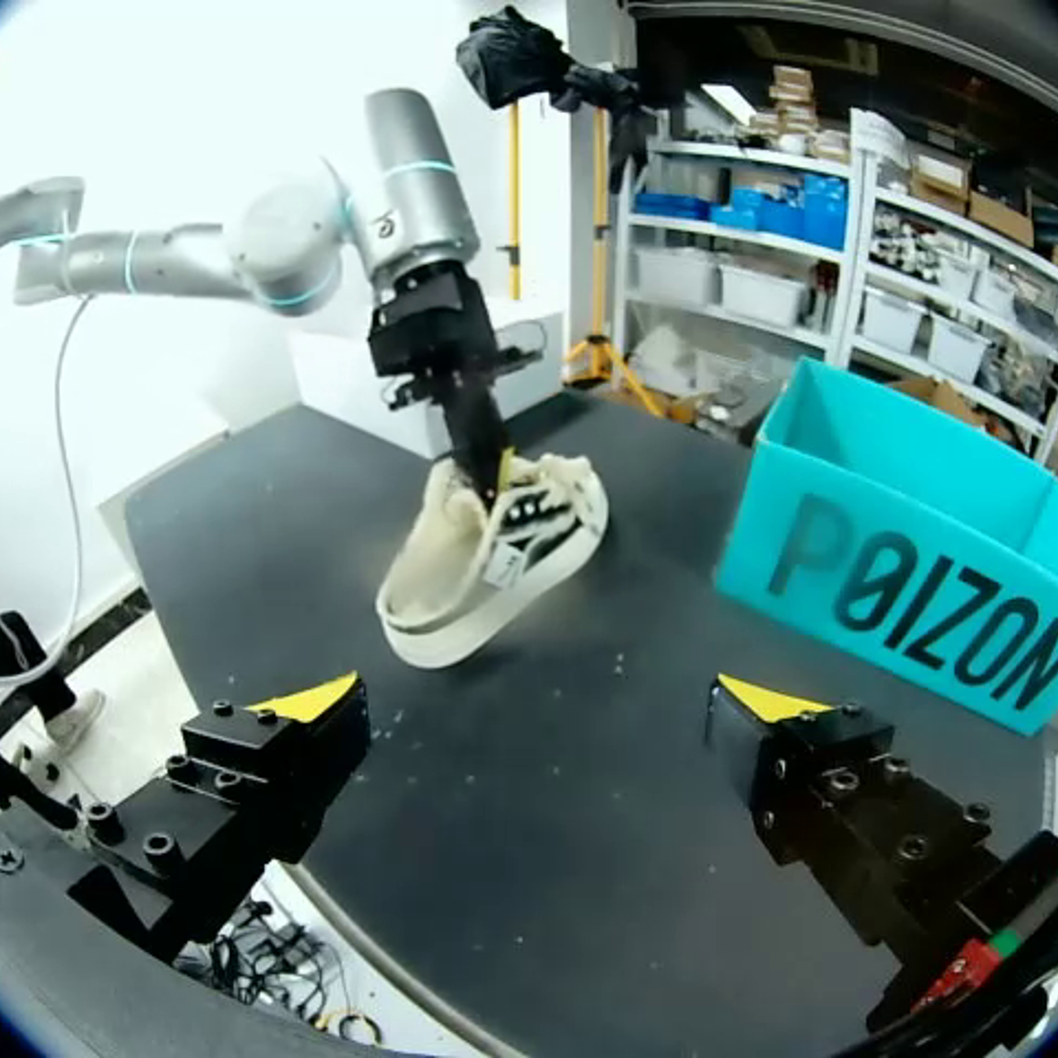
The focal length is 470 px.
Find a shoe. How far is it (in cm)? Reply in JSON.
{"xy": [468, 567], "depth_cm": 35.0}
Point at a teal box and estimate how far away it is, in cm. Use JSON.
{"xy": [904, 538], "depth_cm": 26.0}
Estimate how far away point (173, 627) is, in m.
0.352
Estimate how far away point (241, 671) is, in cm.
32.3
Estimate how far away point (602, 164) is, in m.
1.658
